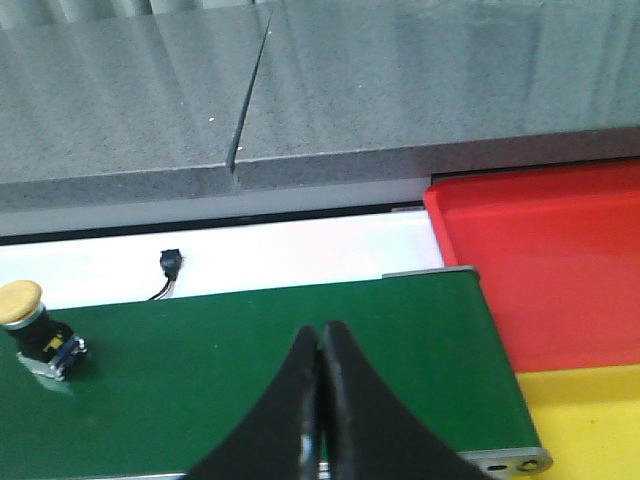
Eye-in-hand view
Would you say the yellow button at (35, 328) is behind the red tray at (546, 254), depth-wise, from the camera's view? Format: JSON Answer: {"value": false}
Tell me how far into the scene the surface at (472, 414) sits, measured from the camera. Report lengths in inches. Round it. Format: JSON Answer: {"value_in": 12}
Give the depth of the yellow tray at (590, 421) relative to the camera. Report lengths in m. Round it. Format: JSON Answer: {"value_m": 0.37}
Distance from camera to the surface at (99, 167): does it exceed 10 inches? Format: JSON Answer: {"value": true}
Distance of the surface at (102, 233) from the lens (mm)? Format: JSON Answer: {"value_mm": 615}
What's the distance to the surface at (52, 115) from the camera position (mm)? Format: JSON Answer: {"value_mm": 675}
